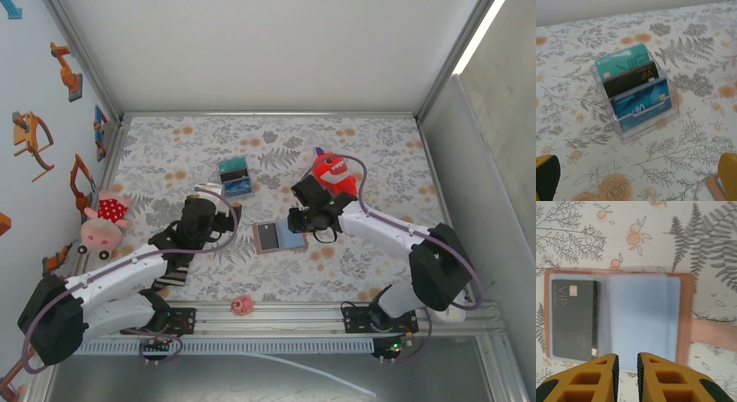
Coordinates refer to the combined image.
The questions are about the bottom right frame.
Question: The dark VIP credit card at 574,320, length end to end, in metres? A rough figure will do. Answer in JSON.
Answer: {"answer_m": 0.09}

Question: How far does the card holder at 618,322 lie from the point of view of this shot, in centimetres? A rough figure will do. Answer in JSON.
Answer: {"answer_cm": 17}

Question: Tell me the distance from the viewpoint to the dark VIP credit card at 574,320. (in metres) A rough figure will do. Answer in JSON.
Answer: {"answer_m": 0.18}

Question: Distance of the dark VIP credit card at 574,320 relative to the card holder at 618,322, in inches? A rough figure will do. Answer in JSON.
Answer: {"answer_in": 2}

